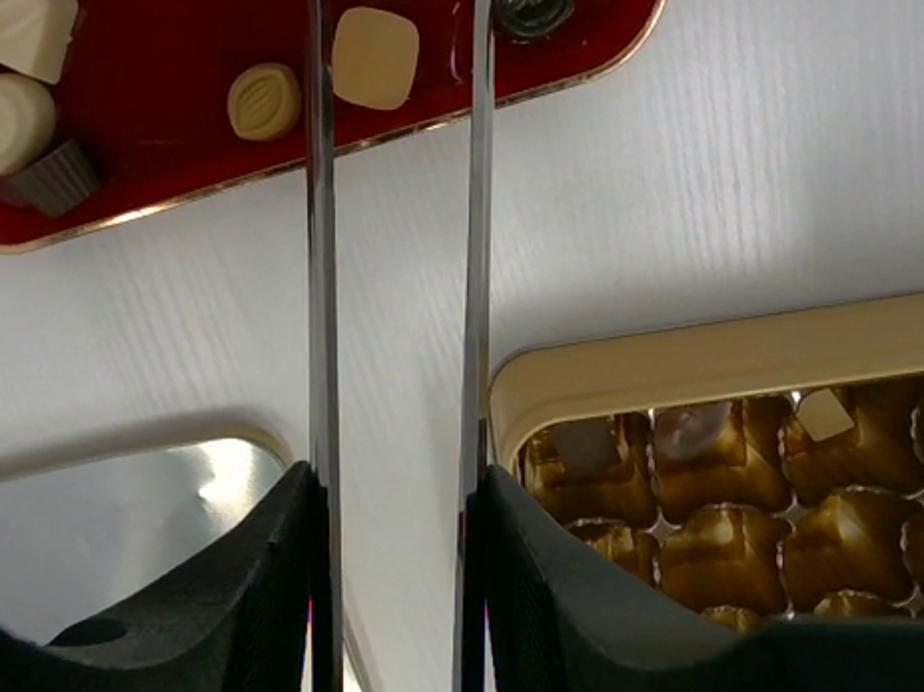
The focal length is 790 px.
Going straight, would the gripper come within 3.2 cm of the cream square?
(1) No
(2) Yes
=> 2
Does the cream cube seen at [20, 22] show up to the left of the hand in the frame?
(1) Yes
(2) No
=> 1
